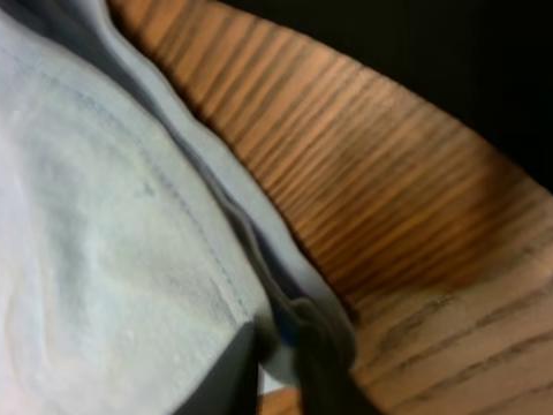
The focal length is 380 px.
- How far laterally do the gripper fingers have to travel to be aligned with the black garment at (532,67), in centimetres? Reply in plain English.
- With respect to the gripper tips, the lateral displacement of the black garment at (532,67) is 4.5 centimetres to the right.
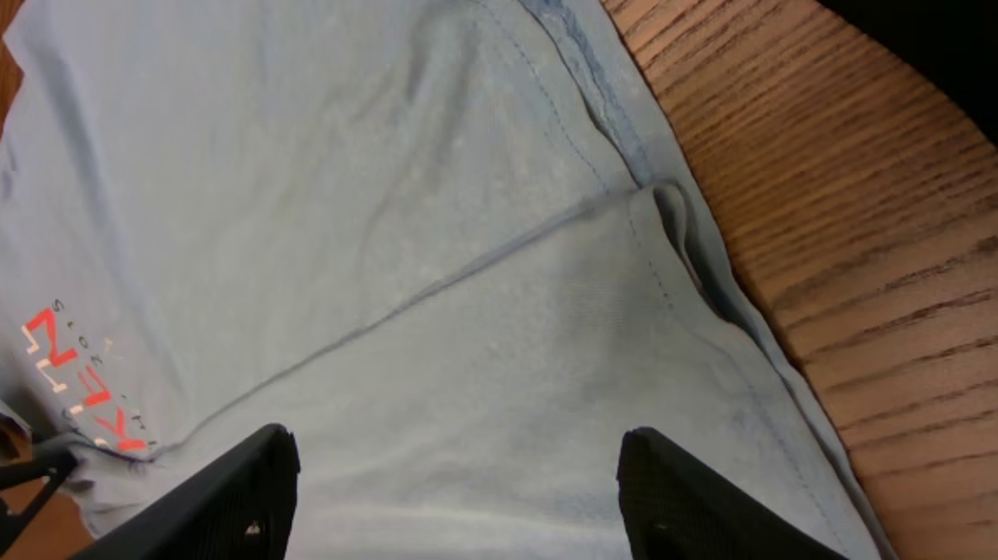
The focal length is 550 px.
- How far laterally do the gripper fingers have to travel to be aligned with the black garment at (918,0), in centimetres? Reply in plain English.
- With respect to the gripper tips, the lateral displacement of the black garment at (918,0) is 9.5 centimetres to the right.
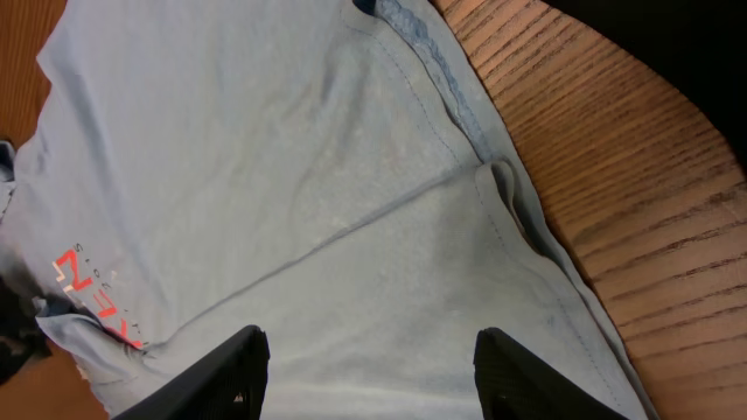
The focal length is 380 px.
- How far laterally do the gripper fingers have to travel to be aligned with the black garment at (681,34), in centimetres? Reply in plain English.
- With respect to the gripper tips, the lateral displacement of the black garment at (681,34) is 9.4 centimetres to the right.
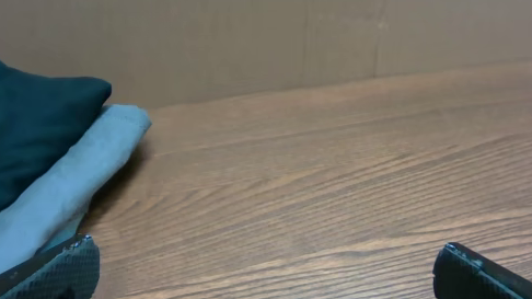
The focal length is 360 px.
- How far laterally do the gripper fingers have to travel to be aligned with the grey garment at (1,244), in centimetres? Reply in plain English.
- With respect to the gripper tips, the lateral displacement of the grey garment at (1,244) is 19.8 centimetres to the left.
